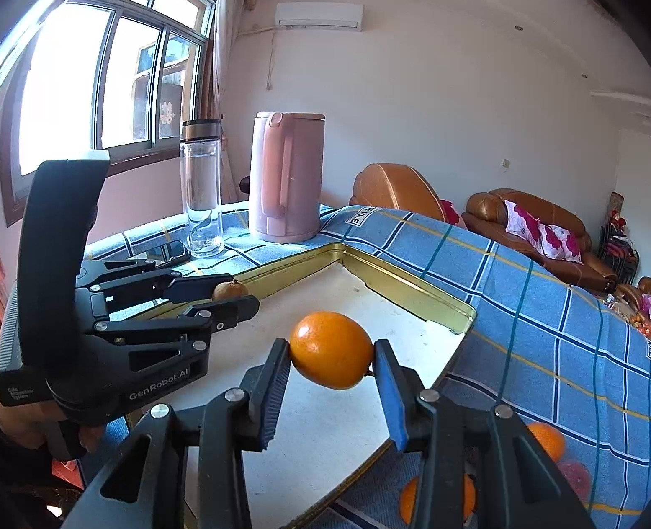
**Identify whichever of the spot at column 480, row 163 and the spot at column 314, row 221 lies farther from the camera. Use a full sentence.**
Between the spot at column 480, row 163 and the spot at column 314, row 221, the one lying at greater depth is the spot at column 480, row 163.

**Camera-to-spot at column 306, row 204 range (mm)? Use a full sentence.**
The distance between the camera and the spot at column 306, row 204 comes out to 438 mm.

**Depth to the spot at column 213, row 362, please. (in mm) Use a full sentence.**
The camera sees the spot at column 213, row 362 at a depth of 197 mm.

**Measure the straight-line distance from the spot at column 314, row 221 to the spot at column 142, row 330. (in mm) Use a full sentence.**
Between the spot at column 314, row 221 and the spot at column 142, row 330, the distance is 391 mm.

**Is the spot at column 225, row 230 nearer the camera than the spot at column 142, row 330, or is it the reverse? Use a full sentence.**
Between the spot at column 225, row 230 and the spot at column 142, row 330, the lens is nearest to the spot at column 142, row 330.

